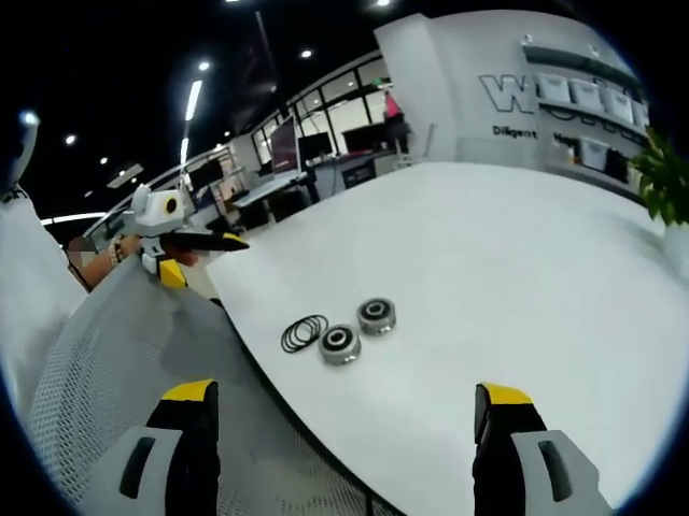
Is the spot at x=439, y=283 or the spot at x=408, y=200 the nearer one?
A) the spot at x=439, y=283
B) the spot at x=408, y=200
A)
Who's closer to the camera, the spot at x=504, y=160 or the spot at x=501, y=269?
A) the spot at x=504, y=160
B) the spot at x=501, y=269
B)
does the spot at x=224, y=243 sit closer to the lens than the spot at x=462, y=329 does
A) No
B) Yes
A)
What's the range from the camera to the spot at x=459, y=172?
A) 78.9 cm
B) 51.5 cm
A)
